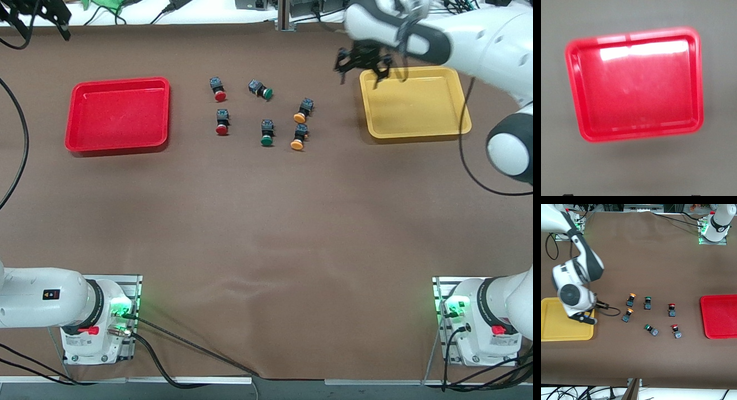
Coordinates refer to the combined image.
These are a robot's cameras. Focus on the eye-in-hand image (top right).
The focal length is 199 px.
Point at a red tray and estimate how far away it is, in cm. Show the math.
Location: (636, 84)
Edge pixels: (572, 92), (702, 78)
Size in the image = √((702 - 572)² + (92 - 78)²) = 131 px
Real size ≈ 33.2 cm
Distance from the camera = focal length × real size / size in the image = 199 × 33.2 / 131 = 50.4 cm
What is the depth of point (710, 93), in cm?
53.4
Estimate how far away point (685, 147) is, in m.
0.572
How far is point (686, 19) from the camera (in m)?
0.487
